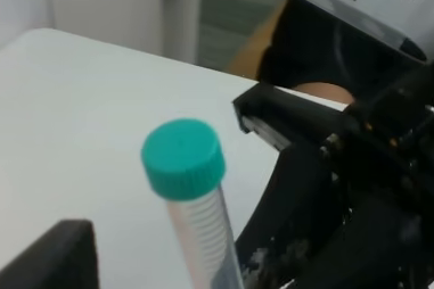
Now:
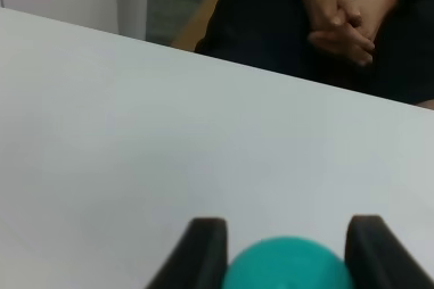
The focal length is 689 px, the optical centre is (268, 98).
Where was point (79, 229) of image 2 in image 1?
[95, 207]
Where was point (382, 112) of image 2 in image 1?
hidden
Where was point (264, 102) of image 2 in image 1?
hidden
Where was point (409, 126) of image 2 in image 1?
hidden
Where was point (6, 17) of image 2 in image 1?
[54, 37]
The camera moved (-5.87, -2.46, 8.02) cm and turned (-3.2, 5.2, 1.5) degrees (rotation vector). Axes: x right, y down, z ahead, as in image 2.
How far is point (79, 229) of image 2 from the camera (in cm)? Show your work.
Same point in image 1: (95, 207)
Lens distortion: small
Without the rotation = (95, 207) rotated by (3.2, -5.2, -1.5) degrees = (31, 176)
Disparity in y = 176 − 229 = -53 px
Pixels from centre = 176 − 98 = 78 px
Depth = (focal length × move down − pixels from centre × move ahead) / disparity = (689 × (-2.46) − 78 × 8.02) / (-53) = (-1694.94 − 625.56) / (-53) = -2320.5 / (-53) = 43.8 cm
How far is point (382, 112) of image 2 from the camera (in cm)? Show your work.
Same point in image 1: hidden, so can't triangulate
Depth ≈ 57.9 cm
